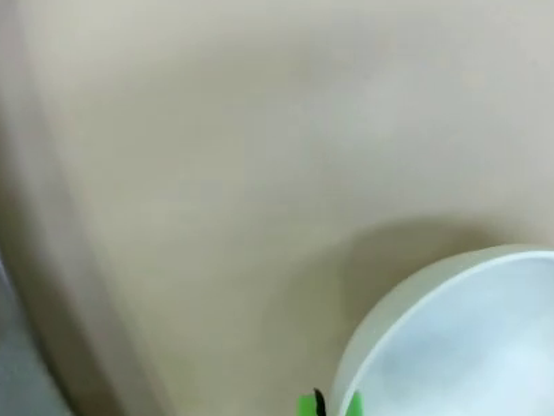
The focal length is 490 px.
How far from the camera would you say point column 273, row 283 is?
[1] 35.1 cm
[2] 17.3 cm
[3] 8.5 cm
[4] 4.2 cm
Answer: [2]
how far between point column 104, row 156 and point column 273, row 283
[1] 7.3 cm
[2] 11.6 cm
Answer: [1]
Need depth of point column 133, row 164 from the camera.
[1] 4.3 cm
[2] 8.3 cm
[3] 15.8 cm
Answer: [3]
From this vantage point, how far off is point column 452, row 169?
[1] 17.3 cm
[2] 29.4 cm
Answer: [1]
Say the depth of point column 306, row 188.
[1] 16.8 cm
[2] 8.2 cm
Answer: [1]
